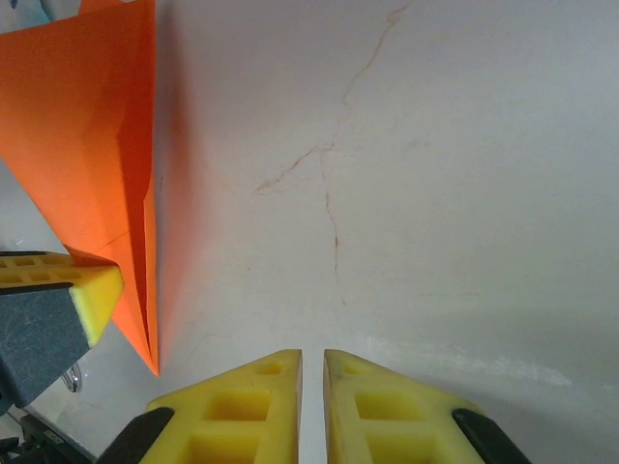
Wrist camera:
Measured left/right from the fingertips, the orange paper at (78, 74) sits 108 millimetres left.
The axial distance from the jaws to the orange paper is 117 millimetres.
According to the wrist camera, the orange paper sits relative to the claw's center line at 59 millimetres up.
